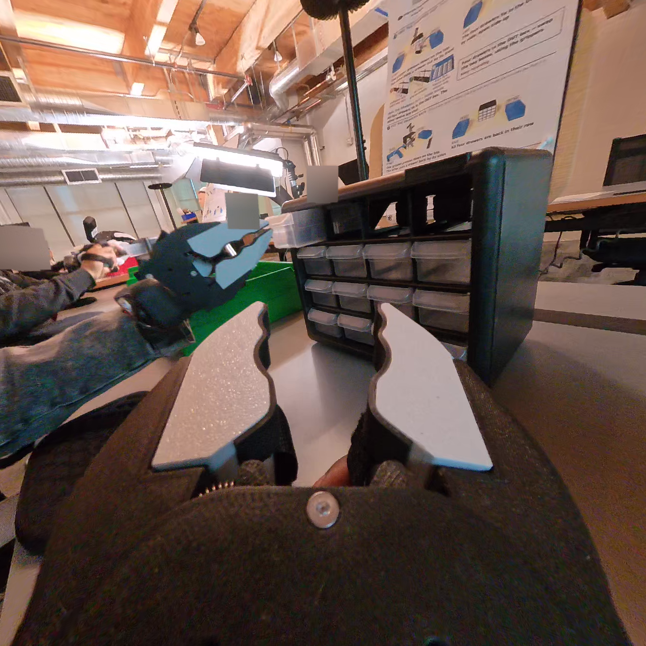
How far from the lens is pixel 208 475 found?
0.201ft

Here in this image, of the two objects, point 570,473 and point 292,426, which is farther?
point 292,426

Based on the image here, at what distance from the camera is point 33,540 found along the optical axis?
0.648ft

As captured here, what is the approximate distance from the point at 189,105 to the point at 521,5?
535.1cm

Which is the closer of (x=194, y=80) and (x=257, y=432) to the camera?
(x=257, y=432)

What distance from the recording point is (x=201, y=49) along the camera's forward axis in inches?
158.68

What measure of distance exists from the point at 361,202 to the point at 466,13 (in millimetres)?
405

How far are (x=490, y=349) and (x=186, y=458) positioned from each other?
0.255m

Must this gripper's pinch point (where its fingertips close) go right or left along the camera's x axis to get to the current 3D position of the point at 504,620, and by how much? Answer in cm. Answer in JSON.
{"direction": "right", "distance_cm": 2.6}

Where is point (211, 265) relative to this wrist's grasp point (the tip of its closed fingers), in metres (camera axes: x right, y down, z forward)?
(-0.134, -0.060, 0.181)

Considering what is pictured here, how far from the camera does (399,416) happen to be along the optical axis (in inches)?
2.83

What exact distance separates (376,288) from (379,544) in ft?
0.924

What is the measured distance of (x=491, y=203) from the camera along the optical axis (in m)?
0.195

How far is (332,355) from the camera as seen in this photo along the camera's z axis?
15.65 inches

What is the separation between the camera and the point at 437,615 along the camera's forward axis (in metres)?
0.039

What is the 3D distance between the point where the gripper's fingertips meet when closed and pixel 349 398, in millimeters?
185

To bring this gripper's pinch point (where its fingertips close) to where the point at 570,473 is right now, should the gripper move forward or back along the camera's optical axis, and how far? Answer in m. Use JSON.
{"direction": "forward", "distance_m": 0.043}

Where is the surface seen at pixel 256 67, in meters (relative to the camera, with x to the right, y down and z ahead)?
(-1.101, -4.257, 4.515)

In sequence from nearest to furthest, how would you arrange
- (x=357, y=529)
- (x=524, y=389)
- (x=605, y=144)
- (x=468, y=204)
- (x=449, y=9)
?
(x=357, y=529), (x=524, y=389), (x=468, y=204), (x=449, y=9), (x=605, y=144)

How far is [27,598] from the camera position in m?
0.174

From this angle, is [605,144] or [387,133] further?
[605,144]

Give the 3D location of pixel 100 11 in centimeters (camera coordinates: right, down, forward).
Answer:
(-251.8, -353.2, 307.1)

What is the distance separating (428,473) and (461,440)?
0.012 meters

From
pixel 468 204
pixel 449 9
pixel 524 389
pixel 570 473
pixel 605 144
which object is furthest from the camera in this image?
pixel 605 144

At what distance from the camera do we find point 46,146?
14.403ft

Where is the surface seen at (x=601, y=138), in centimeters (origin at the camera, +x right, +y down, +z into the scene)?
(457.3, -302.2, 444.6)

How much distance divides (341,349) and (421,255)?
187 mm
